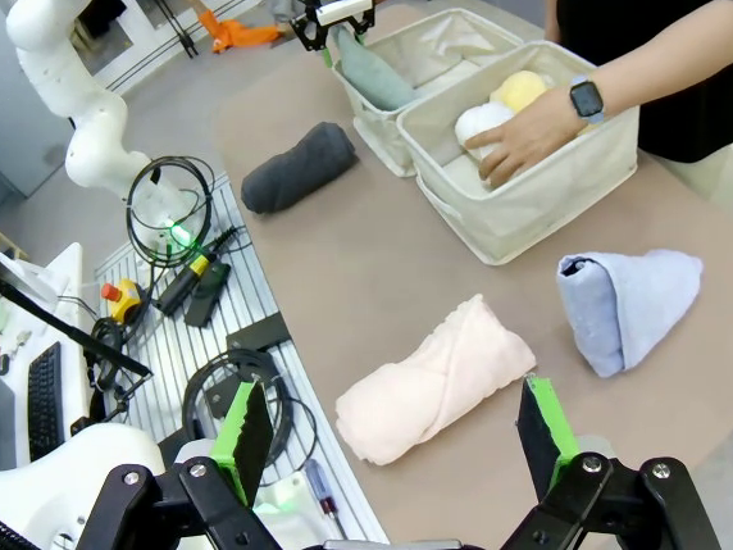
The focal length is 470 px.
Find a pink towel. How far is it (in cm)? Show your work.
Position in the image: (411, 399)
Opposite edges: (351, 446), (505, 329)
Span in pixels = √((505 − 351)² + (446 − 329)²) = 193 px
Actual span ≈ 20.7 cm
Depth = focal length × actual span ÷ span in pixels = 470 × 20.7 ÷ 193 = 50.4 cm
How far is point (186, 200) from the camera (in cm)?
102.7
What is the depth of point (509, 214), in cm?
54.1
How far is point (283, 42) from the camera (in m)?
3.156
